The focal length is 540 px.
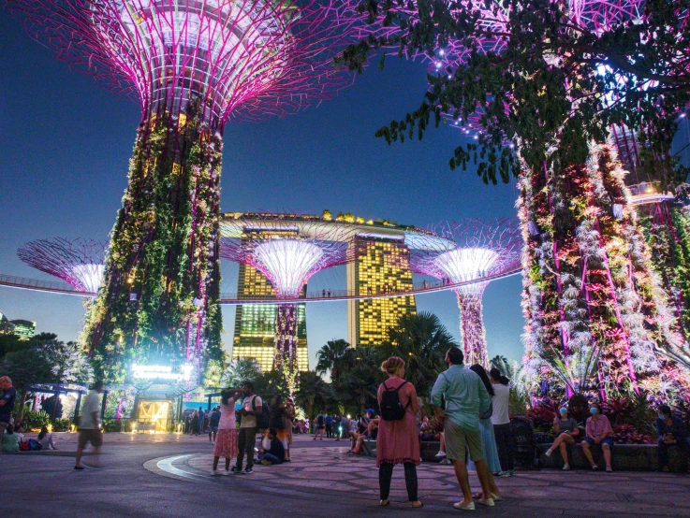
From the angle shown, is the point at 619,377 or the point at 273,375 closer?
the point at 619,377

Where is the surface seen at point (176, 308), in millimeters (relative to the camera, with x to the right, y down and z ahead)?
(-10343, 3017, 32875)

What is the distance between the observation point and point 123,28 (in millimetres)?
25578

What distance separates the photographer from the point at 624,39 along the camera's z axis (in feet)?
20.1

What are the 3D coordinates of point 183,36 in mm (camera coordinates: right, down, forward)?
(-10697, -14685, 35375)

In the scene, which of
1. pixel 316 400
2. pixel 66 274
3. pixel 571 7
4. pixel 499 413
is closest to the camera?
pixel 499 413

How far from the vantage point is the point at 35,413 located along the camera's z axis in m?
31.0

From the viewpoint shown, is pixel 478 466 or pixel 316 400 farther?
pixel 316 400

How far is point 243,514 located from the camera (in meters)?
4.61

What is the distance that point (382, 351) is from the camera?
35406mm

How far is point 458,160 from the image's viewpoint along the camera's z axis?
7074 millimetres

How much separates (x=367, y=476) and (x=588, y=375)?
6.45 m

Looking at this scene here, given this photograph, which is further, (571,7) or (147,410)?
(147,410)

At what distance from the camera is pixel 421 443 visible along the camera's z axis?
41.0 ft

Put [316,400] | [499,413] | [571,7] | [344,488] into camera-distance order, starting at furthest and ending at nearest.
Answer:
[316,400]
[571,7]
[499,413]
[344,488]

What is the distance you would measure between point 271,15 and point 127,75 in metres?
8.61

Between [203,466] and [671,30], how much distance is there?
1025 cm

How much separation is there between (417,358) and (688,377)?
2011cm

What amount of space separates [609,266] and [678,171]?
6.14 m

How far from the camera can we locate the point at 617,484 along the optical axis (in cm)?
732

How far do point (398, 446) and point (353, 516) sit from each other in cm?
99

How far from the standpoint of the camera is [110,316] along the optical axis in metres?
31.8

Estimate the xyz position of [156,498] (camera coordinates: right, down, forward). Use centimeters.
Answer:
(-192, 245, 547)
